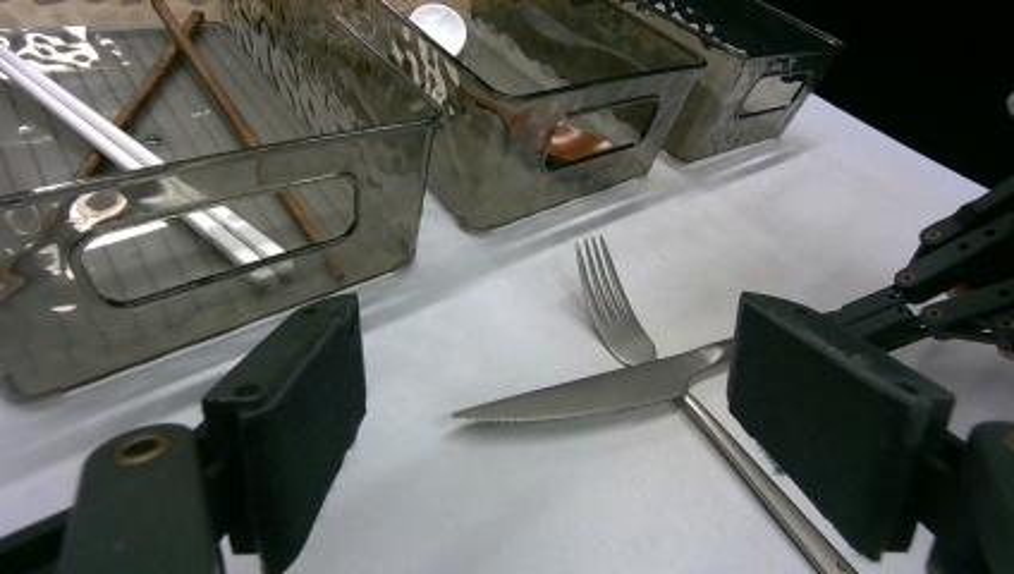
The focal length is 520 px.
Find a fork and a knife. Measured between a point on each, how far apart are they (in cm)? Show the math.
Fork: pixel (625, 338), depth: about 23.4 cm
Knife: pixel (649, 383), depth: about 22.0 cm
Difference in the image plane: about 1.9 cm
Depth difference = 23.4 - 22.0 = 1.4 cm
Distance = sqrt(difference in the image plane^2 + depth difference^2) = sqrt(1.9^2 + 1.4^2) = 2.4 cm
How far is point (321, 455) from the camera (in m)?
0.080
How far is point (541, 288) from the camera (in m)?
0.248
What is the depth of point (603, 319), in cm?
23.8
